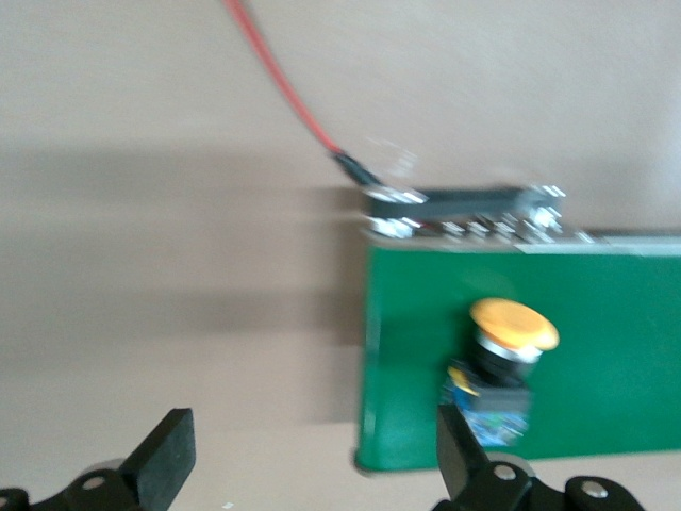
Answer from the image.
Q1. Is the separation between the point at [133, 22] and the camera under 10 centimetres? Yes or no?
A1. No

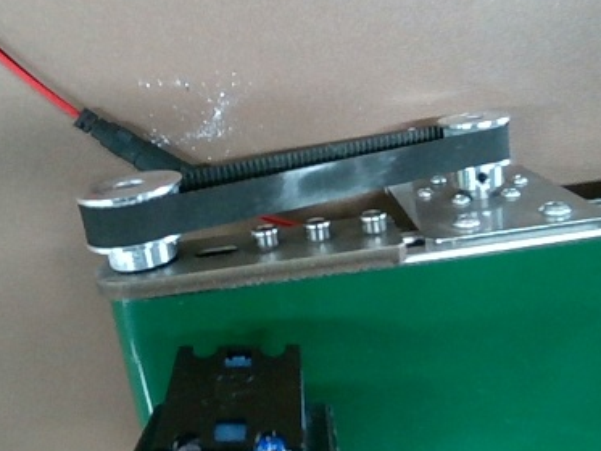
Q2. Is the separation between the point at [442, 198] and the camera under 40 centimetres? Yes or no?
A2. Yes

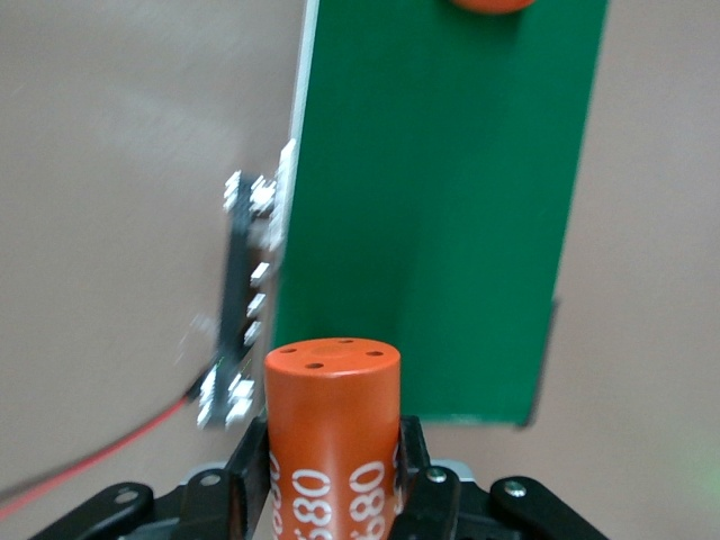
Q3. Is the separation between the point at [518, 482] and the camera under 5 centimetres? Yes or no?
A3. No

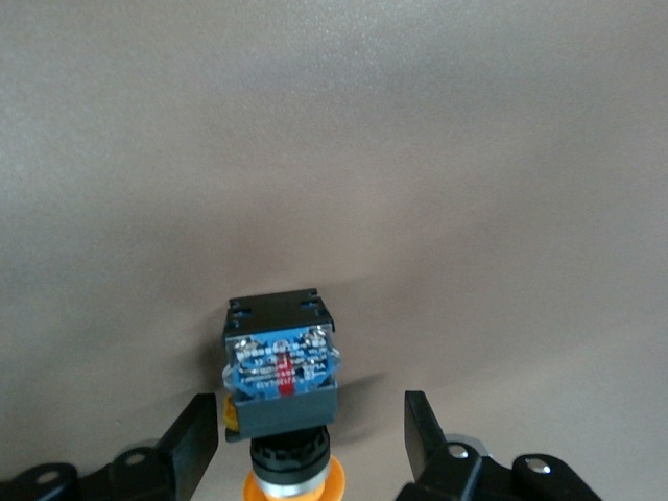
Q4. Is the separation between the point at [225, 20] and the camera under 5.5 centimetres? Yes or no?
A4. No

